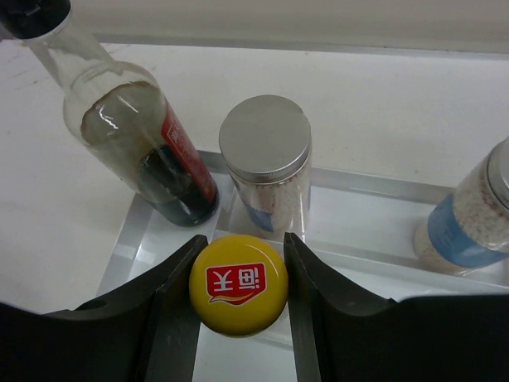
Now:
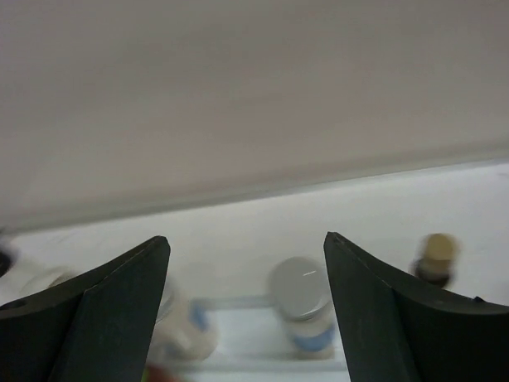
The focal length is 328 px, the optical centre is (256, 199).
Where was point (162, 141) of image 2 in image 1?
out of view
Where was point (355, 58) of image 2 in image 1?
out of view
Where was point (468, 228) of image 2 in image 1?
out of view
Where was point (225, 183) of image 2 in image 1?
[322, 27]
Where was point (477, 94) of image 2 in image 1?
out of view
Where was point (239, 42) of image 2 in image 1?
out of view
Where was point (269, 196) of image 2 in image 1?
[383, 57]
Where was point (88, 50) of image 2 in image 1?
out of view
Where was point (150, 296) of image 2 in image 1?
on the gripper
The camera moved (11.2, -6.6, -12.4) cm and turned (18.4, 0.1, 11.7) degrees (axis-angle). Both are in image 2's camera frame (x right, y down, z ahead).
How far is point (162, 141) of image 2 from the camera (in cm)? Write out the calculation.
In image 1: out of view, so can't triangulate
Estimated depth ~ 53.3 cm
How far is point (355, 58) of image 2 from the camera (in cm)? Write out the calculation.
In image 1: out of view, so can't triangulate
Estimated depth ~ 40.7 cm
